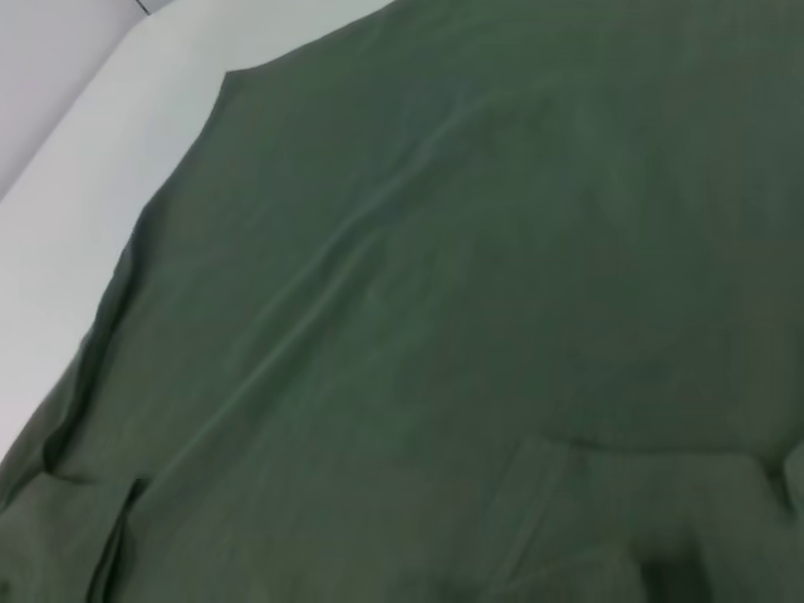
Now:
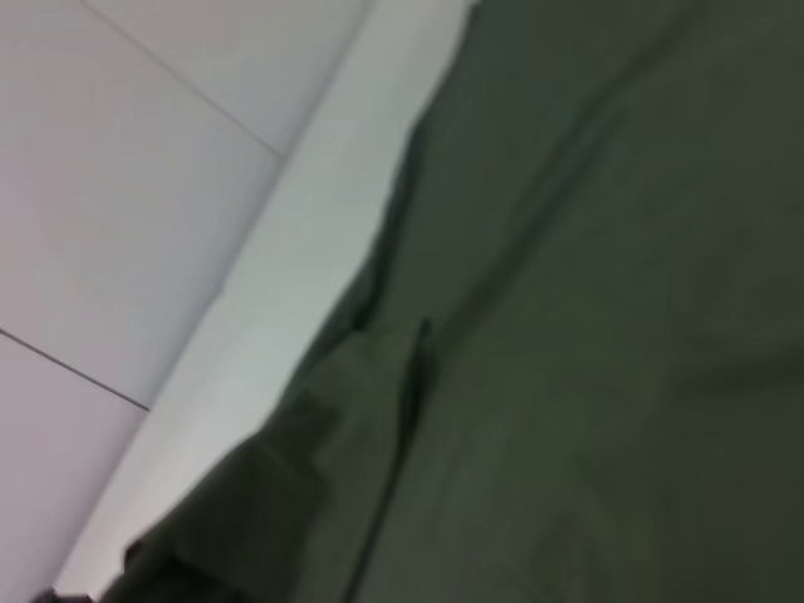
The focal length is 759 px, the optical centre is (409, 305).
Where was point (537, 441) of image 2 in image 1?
out of view
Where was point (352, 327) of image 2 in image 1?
[43, 465]
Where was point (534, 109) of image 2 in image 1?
[291, 220]
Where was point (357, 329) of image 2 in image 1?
[49, 471]
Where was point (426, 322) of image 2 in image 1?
[140, 480]
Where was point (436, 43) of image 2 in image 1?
[186, 107]
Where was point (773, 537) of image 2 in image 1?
out of view
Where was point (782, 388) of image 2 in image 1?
out of view
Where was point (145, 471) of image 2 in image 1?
out of view
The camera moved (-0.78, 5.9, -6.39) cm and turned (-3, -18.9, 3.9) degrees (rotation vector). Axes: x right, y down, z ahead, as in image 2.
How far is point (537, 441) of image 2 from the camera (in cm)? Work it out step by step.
Match in image 1: out of view, so can't triangulate
Depth ≈ 33.8 cm
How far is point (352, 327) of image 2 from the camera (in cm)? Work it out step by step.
Match in image 1: (43, 465)
Lens distortion: small
Without the rotation = (43, 465) rotated by (3, 18.9, -3.9) degrees = (329, 425)
Disparity in y = 425 − 327 = 98 px
Pixels from centre = 425 − 305 = 120 px
Depth = (focal length × move down − pixels from centre × move ahead) / disparity = (759 × 5.9 − 120 × (-6.39)) / 98 = (4478.1 − (-766.8)) / 98 = 5244.9 / 98 = 53.5 cm
